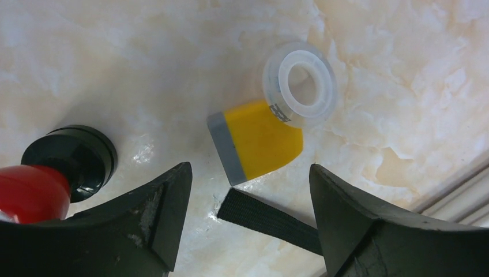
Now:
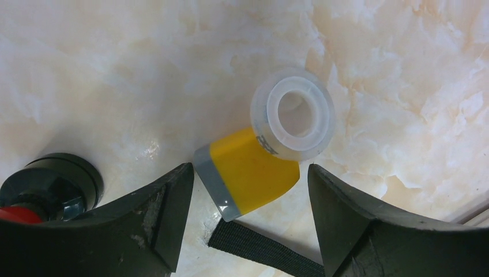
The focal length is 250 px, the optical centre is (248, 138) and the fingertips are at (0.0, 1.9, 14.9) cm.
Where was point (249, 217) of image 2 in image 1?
[256, 187]
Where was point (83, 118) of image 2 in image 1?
[99, 90]
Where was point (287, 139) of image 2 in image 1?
[297, 107]
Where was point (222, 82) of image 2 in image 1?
[232, 56]
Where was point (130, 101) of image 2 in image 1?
[145, 74]
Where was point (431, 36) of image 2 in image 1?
[419, 15]
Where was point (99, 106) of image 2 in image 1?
[115, 79]
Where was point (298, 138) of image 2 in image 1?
[307, 106]
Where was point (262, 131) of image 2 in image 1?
[275, 100]
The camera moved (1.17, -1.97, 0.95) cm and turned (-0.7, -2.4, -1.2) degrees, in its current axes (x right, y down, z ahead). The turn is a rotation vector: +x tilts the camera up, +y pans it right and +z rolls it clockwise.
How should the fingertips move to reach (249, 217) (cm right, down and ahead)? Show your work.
Match in image 1: (256, 187)
Lens distortion: small
Corrected for the turn = (256, 187) rotated by (0.7, 2.4, 1.2) degrees = (265, 184)
Disparity in y = 184 - 217 = -33 px
Pixels from centre = 184 - 138 = 46 px
Depth = (focal length × move down - pixels from centre × move ahead) / disparity = (250 × (-1.97) - 46 × 0.95) / (-33) = (-492.5 - 43.7) / (-33) = -536.2 / (-33) = 16.2 cm
Right of the camera = (x - centre x) × depth / focal length = (249 - 248) × 16.2 / 250 = 0.1 cm
Down from the camera = (y - centre y) × depth / focal length = (217 - 138) × 16.2 / 250 = 5.1 cm
Offset = (right, down, depth) - fingertips = (0.1, 5.1, 16.2) - (0.0, 1.9, 14.9) = (0.1, 3.2, 1.3) cm
Between the fingers? no
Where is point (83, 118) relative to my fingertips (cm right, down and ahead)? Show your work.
Match in image 1: (99, 90)
Lens distortion: small
Corrected for the turn = (99, 90) rotated by (0.7, 2.4, 1.2) degrees = (114, 85)
Disparity in y = 85 - 118 = -33 px
Pixels from centre = 85 - 138 = -53 px
Depth = (focal length × move down - pixels from centre × move ahead) / disparity = (250 × (-1.97) - (-53) × 0.95) / (-33) = (-492.5 - (-50.35)) / (-33) = -442.15 / (-33) = 13.4 cm
Right of the camera ≈ -9.0 cm
Down from the camera ≈ -1.1 cm
Offset = (right, down, depth) - fingertips = (-9.0, -1.1, 13.4) - (0.0, 1.9, 14.9) = (-9.0, -3.0, -1.5) cm
Between the fingers? no
